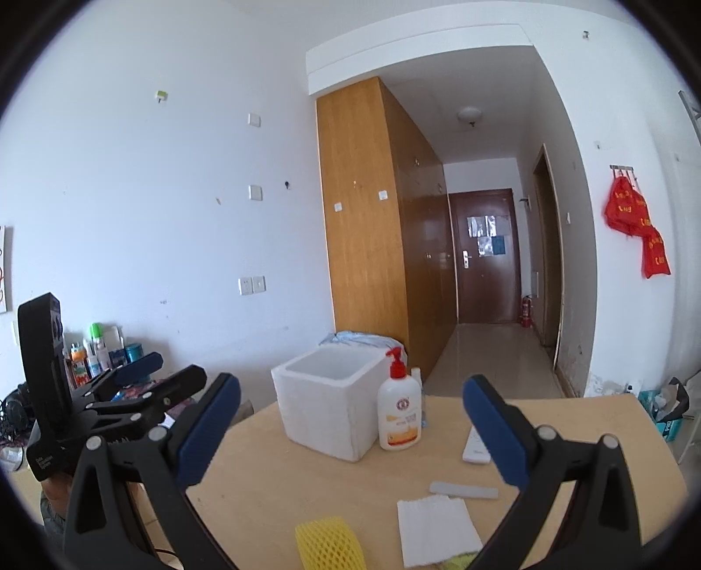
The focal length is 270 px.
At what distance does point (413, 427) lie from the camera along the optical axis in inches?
16.86

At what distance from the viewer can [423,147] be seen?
8.484 ft

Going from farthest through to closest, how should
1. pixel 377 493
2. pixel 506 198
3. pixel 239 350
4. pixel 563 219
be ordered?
pixel 506 198 → pixel 563 219 → pixel 239 350 → pixel 377 493

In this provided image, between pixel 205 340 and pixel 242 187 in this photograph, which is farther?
pixel 242 187

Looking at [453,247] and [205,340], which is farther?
[453,247]

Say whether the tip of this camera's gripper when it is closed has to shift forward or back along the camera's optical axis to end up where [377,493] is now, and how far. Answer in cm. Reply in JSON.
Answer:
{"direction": "forward", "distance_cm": 19.9}

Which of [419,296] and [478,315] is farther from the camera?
[478,315]

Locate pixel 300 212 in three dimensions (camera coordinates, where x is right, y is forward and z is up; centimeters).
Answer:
(-34.6, 174.0, 58.4)

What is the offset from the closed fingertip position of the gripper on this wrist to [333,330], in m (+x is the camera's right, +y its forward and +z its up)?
(-0.141, 1.934, -0.207)

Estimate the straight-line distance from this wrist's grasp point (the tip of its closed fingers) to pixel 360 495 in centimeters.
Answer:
32.9

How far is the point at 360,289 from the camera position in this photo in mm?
1939

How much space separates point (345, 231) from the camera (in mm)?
1917

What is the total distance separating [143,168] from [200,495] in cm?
121.3

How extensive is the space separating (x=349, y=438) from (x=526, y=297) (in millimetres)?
3898

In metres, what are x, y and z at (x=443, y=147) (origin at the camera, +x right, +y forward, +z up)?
(1.245, 3.062, 2.035)

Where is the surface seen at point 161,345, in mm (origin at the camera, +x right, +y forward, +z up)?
(-807, 921, -197)

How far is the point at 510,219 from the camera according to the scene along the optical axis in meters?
3.366

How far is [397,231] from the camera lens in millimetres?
1739

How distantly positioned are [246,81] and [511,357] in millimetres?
3333

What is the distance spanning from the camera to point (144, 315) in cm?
86.0

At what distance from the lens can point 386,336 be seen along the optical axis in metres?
1.901

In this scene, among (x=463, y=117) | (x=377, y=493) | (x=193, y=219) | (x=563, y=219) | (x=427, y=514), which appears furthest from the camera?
(x=463, y=117)

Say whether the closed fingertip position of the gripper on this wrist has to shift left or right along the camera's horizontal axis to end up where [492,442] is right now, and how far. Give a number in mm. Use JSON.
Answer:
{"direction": "right", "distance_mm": 48}

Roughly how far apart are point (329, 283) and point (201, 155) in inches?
50.47

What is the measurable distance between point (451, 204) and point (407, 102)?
6.874ft

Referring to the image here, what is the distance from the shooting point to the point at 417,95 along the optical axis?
6.084ft

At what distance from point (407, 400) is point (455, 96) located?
261.3 centimetres
